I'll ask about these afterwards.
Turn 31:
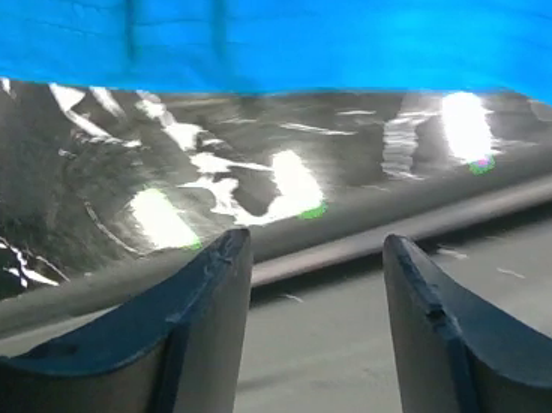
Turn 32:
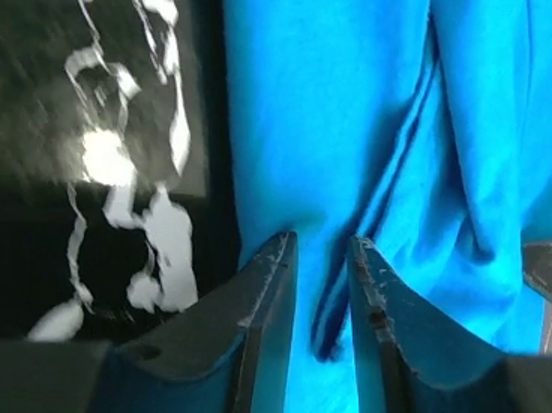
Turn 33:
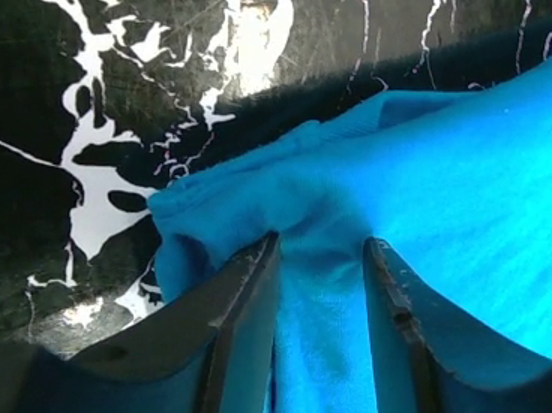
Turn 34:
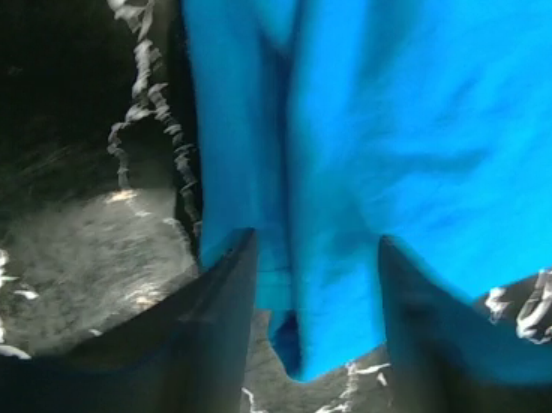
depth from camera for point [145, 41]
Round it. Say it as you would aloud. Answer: Thirteen centimetres
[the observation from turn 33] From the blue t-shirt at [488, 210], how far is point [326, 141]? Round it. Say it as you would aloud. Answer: Six centimetres
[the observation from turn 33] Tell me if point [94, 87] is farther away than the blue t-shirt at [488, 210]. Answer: No
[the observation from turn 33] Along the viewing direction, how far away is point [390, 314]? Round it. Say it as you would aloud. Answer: Nine centimetres
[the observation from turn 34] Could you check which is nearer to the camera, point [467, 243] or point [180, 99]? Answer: Point [180, 99]
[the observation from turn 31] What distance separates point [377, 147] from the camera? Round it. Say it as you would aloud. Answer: Seventeen centimetres
